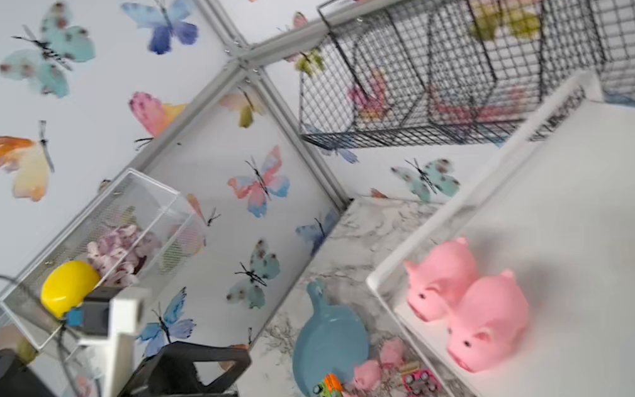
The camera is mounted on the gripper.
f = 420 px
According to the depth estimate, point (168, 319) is 82.2 centimeters from the camera.
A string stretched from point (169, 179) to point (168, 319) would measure 25.7 centimeters.
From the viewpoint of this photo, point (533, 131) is 28.5 centimeters away.
